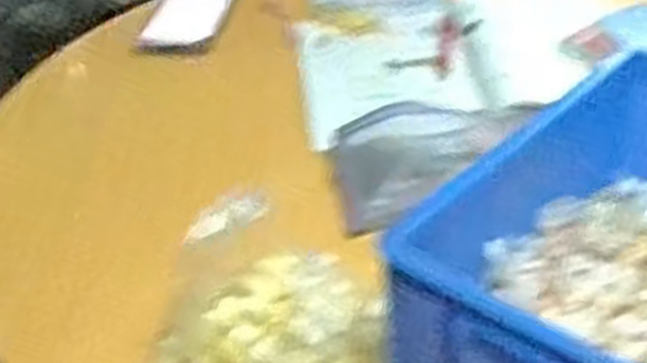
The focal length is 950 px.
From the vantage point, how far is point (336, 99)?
98.4 centimetres

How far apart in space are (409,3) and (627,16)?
10.63 inches

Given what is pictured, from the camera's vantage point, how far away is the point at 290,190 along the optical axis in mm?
1117

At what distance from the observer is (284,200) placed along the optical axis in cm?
110.9

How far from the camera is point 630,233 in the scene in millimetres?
725

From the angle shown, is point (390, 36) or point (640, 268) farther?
point (390, 36)

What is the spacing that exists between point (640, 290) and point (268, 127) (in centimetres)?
57.6

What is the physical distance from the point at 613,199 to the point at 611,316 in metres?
0.140

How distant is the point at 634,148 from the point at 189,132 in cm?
52.2

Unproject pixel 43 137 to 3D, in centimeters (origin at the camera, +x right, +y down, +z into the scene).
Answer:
(-26.7, -4.3, 99.7)

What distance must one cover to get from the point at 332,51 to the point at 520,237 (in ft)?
1.378

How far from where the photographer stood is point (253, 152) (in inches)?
44.44

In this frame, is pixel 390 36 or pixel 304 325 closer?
pixel 304 325

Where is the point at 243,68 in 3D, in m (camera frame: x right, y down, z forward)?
(-0.091, -0.134, 1.163)

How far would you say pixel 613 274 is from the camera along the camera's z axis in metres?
0.687

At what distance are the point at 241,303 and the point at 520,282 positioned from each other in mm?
197

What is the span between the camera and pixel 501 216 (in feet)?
2.282

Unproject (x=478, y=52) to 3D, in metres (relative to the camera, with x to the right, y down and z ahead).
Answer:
(0.171, -0.143, 1.039)

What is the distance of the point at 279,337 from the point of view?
647 mm

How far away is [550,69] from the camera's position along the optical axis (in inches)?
38.85
